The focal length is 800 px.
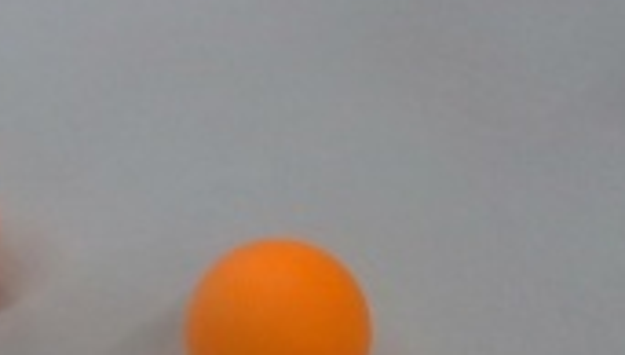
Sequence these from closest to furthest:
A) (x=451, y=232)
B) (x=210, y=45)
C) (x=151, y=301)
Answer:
1. (x=151, y=301)
2. (x=451, y=232)
3. (x=210, y=45)

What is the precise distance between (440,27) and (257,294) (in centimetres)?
25.6

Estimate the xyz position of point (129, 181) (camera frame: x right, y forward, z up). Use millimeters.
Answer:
(-58, 247, -1)

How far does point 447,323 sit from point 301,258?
6.5 centimetres

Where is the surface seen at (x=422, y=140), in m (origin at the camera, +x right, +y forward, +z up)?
(0.038, 0.292, 0.012)

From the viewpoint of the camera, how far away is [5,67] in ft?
0.967

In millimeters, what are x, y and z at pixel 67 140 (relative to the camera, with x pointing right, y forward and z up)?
(-81, 260, 12)

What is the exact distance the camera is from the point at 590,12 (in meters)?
0.428

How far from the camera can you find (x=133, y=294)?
8.00 inches

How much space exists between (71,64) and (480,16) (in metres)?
0.201

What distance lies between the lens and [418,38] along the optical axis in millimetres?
370

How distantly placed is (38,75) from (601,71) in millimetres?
238

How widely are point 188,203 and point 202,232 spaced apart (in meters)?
0.015

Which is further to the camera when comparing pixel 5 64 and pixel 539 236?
pixel 5 64

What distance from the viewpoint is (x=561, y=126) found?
0.316 meters

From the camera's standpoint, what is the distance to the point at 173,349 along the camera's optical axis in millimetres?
189

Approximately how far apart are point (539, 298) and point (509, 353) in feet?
0.089

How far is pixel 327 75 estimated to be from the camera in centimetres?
32.8

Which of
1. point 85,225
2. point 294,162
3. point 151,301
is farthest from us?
point 294,162

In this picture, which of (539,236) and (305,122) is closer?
(539,236)

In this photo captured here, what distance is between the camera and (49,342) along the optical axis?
0.606 ft

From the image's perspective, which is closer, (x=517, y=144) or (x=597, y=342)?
(x=597, y=342)

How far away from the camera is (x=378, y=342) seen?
0.661 ft
